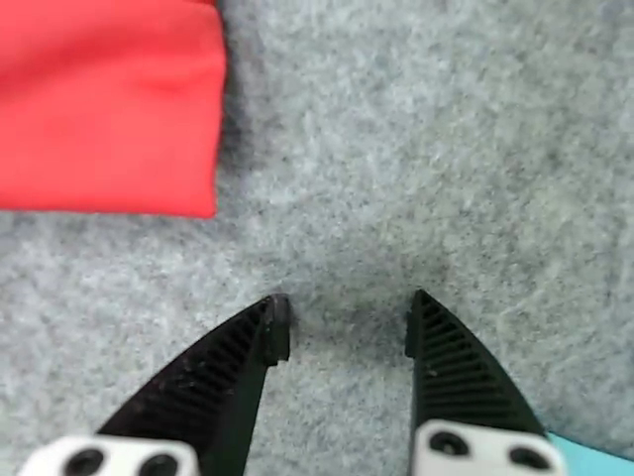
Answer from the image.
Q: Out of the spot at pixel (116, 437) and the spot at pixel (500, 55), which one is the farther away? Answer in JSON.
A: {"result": "spot at pixel (500, 55)"}
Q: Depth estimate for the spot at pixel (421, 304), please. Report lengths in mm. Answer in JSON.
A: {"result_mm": 121}
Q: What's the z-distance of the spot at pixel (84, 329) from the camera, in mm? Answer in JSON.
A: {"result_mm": 145}
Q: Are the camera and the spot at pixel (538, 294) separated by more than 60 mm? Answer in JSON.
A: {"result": true}
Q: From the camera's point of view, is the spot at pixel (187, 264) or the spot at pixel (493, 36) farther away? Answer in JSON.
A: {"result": "spot at pixel (187, 264)"}
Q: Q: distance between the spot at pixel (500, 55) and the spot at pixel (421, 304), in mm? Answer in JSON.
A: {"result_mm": 67}
